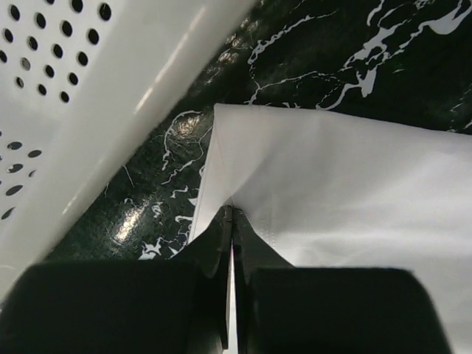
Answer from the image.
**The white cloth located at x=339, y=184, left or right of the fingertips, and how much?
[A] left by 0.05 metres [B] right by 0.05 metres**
B

